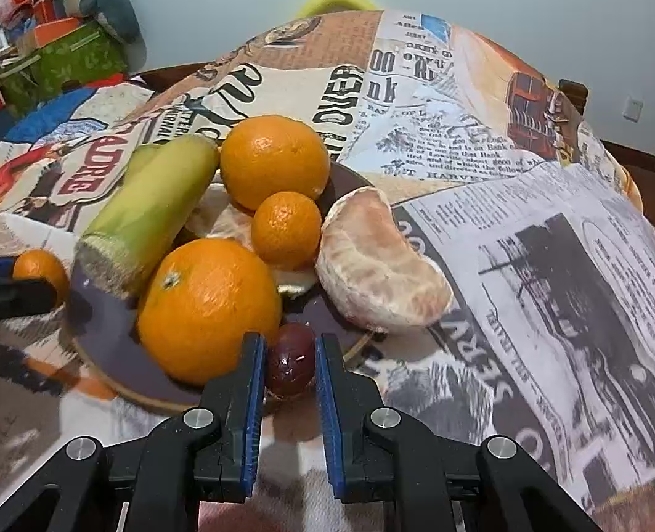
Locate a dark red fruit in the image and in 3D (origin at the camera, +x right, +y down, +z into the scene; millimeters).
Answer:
[291,358], at (-11, 29, 118)

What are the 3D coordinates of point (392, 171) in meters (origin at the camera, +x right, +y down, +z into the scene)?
(0.049, -0.069, 0.272)

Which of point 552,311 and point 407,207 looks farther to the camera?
point 407,207

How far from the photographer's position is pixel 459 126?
1.083ft

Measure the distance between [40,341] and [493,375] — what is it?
246 mm

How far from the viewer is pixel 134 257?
13.3 cm

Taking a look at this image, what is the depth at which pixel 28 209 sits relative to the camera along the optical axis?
0.799 feet

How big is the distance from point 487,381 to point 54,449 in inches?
8.11

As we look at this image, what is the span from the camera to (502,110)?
0.371 metres

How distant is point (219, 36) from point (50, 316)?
147.9cm

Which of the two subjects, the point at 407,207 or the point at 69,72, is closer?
the point at 407,207

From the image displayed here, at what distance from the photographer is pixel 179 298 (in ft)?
0.437

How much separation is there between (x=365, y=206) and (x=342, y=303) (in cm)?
6.1

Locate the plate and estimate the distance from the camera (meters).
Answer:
(112,338), 0.169 meters

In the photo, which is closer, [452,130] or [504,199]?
[504,199]

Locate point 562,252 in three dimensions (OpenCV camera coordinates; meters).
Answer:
(0.152, -0.007, 0.212)

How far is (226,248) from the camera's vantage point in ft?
0.481

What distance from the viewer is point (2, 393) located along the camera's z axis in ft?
0.483

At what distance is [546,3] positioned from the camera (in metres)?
0.936
